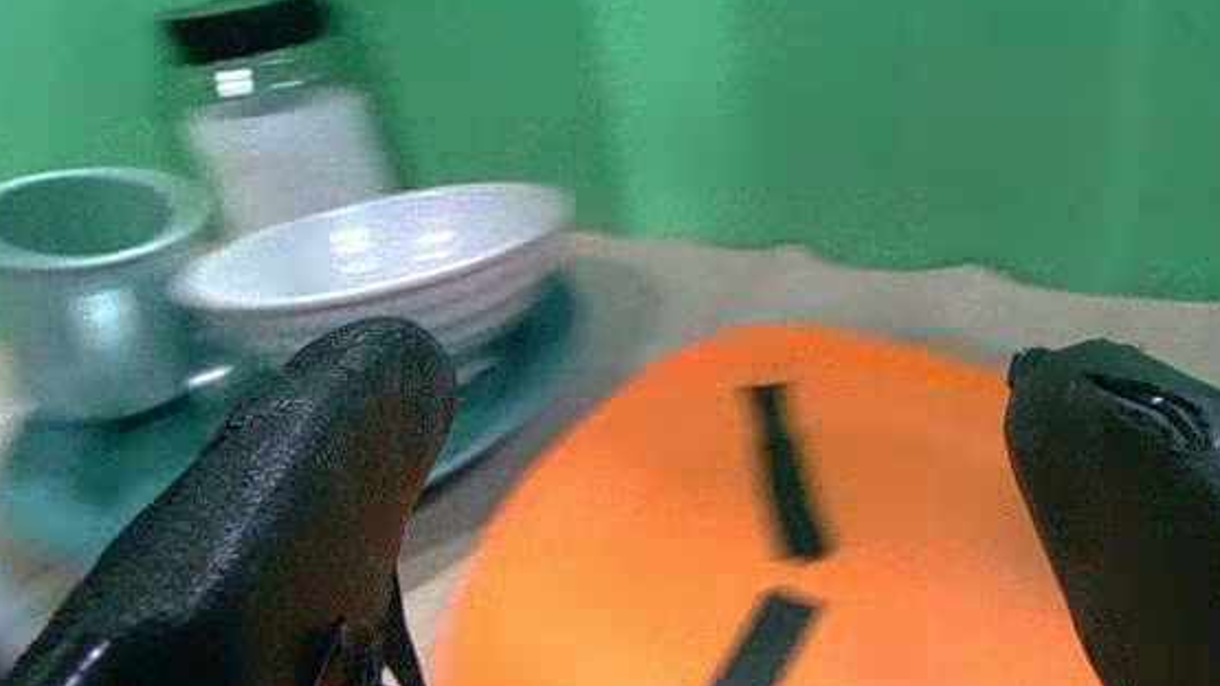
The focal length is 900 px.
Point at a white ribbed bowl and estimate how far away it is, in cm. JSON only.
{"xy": [473, 293], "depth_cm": 30.7}
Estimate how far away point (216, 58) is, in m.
0.417
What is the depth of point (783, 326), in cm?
38.4
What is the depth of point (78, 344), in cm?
28.5
